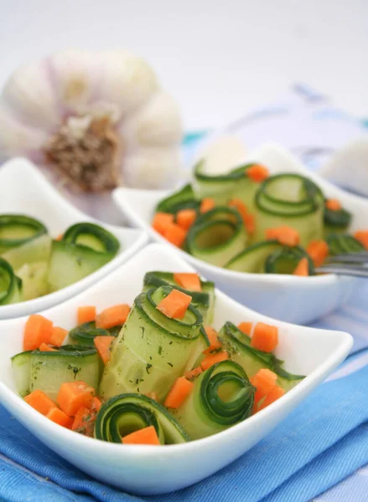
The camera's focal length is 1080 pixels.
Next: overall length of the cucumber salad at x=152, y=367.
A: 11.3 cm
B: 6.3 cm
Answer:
B
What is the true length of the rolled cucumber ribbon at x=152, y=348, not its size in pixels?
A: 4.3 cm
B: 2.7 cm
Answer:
B
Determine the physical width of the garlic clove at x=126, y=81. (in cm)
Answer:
2.0 cm.
